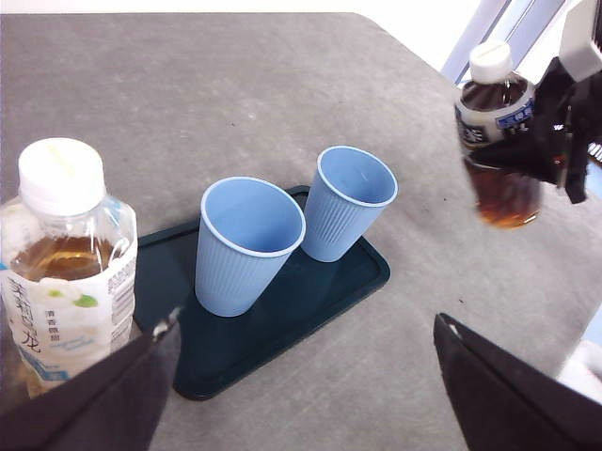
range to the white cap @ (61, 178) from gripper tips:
11.8 centimeters
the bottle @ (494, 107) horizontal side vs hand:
Right
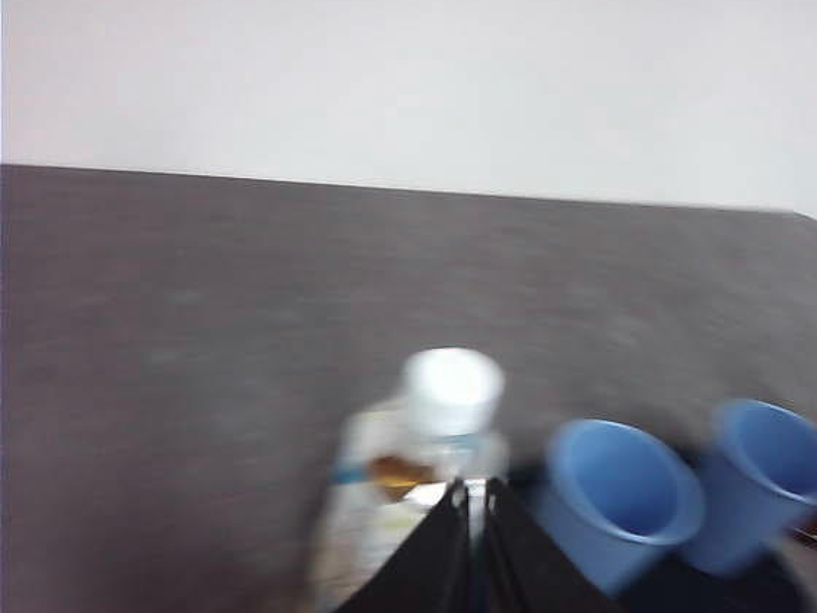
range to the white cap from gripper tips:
11.5 centimeters
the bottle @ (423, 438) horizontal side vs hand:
Left
